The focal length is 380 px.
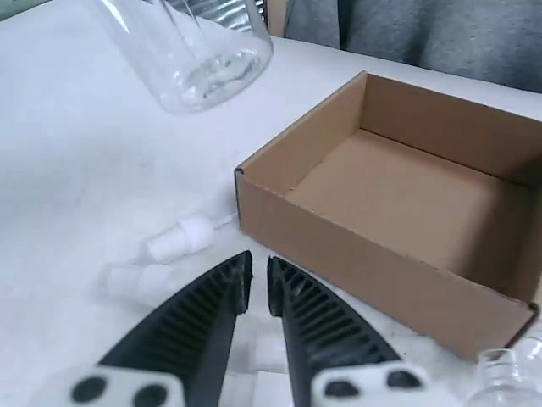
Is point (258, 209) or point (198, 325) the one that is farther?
point (258, 209)

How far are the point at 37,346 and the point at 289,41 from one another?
1.343 feet

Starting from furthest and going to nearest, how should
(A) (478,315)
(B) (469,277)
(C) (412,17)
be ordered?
(C) (412,17) > (B) (469,277) > (A) (478,315)

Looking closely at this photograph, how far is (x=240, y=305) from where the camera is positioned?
0.404ft

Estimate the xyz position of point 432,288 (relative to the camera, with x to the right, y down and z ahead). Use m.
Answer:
(0.072, 0.039, 0.178)

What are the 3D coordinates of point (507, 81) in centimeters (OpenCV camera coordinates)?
(24.3, -12.9, 40.6)

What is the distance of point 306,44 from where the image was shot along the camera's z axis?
463 mm

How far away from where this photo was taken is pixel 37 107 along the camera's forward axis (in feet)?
1.145

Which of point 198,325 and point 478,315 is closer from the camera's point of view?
point 198,325

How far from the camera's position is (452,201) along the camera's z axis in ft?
0.909

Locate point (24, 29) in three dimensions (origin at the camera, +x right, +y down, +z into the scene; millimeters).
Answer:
(-320, -220, 478)

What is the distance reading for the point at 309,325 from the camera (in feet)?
0.321

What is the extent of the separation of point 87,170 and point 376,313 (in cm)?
22.9

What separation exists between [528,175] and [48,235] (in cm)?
33.0

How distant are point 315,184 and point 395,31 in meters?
0.266

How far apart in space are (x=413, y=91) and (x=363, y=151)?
0.192 ft

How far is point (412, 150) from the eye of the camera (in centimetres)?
31.2

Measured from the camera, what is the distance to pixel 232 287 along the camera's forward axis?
0.116 metres

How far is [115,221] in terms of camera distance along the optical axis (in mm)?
254

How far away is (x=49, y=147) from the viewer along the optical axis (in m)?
0.307

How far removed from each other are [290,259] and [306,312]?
133 millimetres

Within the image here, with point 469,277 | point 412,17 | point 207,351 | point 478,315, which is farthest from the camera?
point 412,17

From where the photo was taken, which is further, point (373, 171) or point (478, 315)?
point (373, 171)
